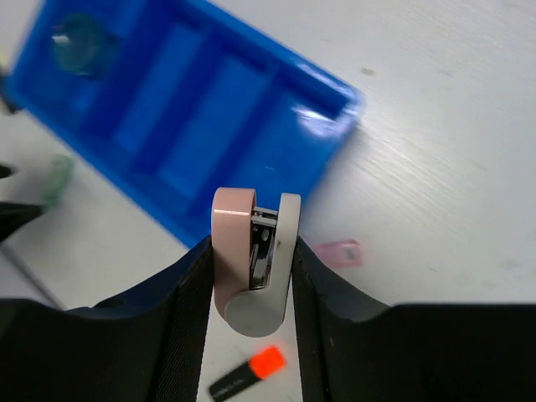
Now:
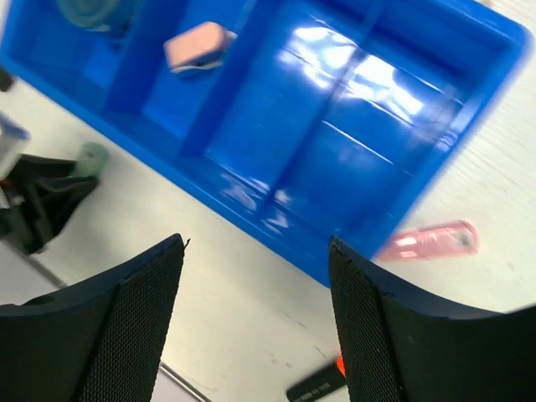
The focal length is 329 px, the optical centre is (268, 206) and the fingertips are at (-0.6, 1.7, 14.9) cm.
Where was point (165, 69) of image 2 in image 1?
[133, 105]
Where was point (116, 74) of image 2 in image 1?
[93, 107]
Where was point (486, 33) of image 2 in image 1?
[335, 89]
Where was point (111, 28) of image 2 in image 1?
[91, 72]
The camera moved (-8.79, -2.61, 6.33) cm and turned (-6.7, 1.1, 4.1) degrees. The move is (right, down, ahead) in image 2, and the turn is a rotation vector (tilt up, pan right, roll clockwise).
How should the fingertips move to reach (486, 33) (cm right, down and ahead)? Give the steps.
Same point in image 1: (335, 89)
Lens distortion: small
Corrected for the turn = (335, 89) rotated by (6.7, -1.1, -4.1) degrees = (321, 40)
Parallax in x = 321 - 486 = -165 px
Pixels from centre = 321 - 268 = 53 px
Depth = (focal length · move right - pixels from centre · move ahead) / parallax = (329 · (-8.79) - 53 · 6.33) / (-165) = (-2891.91 - 335.49) / (-165) = -3227.4 / (-165) = 19.6 cm
Right of the camera ≈ 13.2 cm
Down from the camera ≈ -10.5 cm
Offset = (right, down, depth) - fingertips = (13.2, -10.5, 19.6) - (-0.6, 1.7, 14.9) = (13.8, -12.2, 4.7) cm
Would closing now pinch that exact spot? no
